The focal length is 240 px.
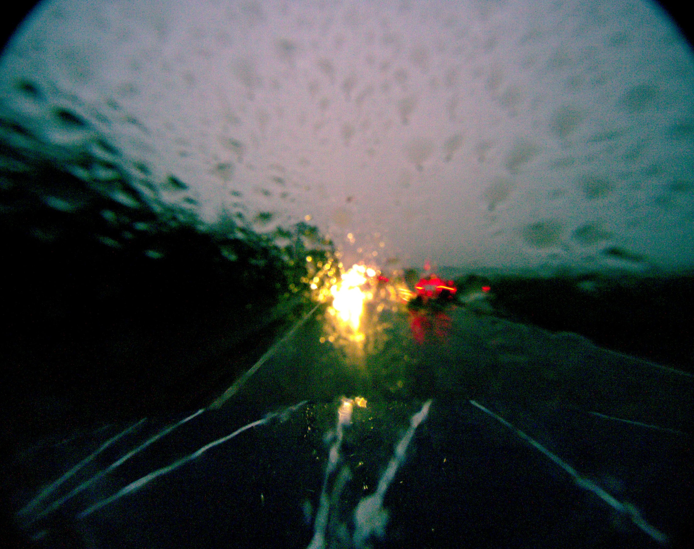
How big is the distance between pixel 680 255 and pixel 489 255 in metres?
1.08

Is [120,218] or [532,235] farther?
[120,218]

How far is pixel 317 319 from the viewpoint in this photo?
31.0 ft

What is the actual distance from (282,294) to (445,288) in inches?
783

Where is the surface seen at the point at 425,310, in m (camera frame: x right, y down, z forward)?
(3.00, 1.28, 9.56)

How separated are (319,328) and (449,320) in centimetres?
508

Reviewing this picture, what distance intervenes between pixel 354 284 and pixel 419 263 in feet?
92.1

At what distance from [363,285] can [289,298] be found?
1634 centimetres

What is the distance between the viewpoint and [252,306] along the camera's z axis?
1605 cm

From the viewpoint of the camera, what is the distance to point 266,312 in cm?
1325

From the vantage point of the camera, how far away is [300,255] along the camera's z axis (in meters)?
56.8

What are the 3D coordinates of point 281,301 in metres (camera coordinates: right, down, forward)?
(-5.09, 1.84, 18.62)

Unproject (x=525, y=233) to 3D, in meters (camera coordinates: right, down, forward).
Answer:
(1.53, -0.38, 2.11)

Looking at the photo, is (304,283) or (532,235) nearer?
(532,235)

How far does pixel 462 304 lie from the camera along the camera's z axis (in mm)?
9432

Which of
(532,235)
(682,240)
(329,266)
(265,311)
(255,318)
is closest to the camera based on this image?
(682,240)

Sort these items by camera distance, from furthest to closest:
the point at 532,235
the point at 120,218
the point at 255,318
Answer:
the point at 255,318, the point at 120,218, the point at 532,235

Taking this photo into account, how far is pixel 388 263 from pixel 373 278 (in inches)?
1203

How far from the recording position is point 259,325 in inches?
376

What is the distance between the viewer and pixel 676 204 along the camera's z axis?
1380 mm

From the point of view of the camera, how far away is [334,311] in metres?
11.3

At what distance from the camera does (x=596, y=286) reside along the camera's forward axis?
39.4 m

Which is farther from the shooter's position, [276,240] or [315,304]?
[276,240]
